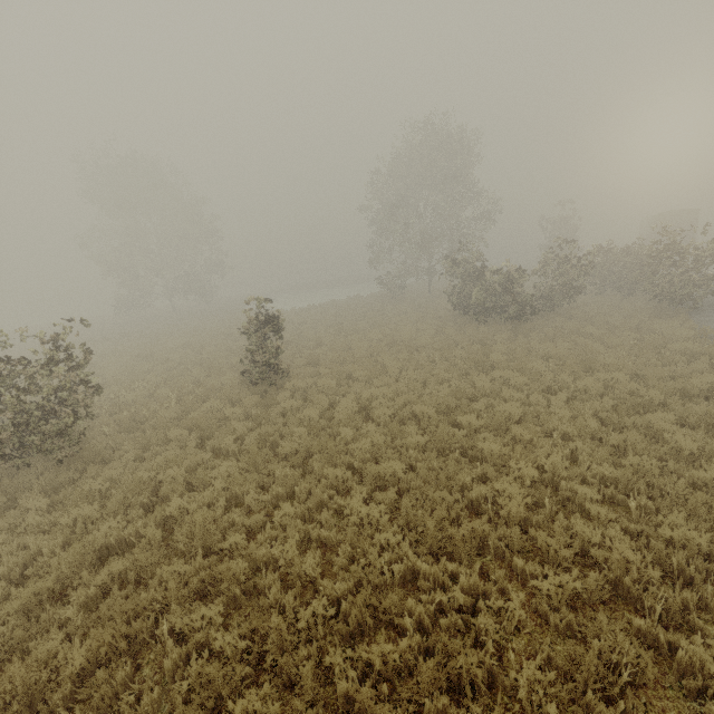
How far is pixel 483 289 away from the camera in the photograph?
18.9 m

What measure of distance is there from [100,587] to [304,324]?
70.6 feet

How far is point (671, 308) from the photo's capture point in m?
17.9

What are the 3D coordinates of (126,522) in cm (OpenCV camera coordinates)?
(-460, 330, 712)

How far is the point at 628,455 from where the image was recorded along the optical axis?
7.48 meters

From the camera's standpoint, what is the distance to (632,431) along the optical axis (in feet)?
26.2

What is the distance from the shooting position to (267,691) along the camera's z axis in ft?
12.3

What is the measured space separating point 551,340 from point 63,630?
17178 mm

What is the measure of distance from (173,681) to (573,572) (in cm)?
521

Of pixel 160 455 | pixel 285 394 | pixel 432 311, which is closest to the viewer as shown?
pixel 160 455

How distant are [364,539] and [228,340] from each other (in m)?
19.4

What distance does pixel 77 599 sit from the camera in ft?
17.6

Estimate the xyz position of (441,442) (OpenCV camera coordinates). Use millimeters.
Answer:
(2009, 2036, 8516)

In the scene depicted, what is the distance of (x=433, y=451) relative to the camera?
8000 millimetres

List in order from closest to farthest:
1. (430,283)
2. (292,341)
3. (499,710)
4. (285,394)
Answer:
(499,710)
(285,394)
(292,341)
(430,283)

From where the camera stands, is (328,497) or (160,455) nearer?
(328,497)

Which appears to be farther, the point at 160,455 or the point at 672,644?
the point at 160,455

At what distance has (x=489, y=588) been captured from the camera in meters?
4.79

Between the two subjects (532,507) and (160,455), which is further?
(160,455)

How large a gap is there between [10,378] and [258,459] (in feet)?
20.9

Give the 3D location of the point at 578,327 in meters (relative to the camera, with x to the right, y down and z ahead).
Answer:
(10.24, -1.37, 16.50)
